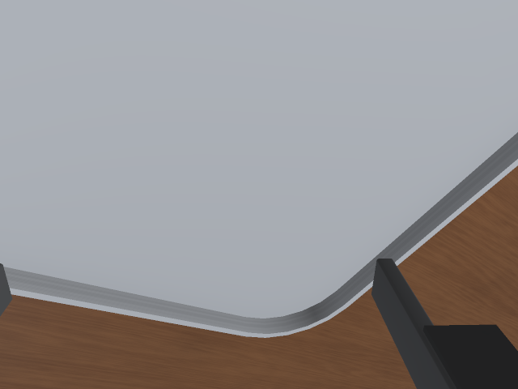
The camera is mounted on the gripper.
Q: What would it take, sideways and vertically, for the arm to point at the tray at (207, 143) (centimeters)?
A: 0.2 right, 1.6 up
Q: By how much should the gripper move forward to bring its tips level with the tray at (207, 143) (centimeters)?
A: 6.2
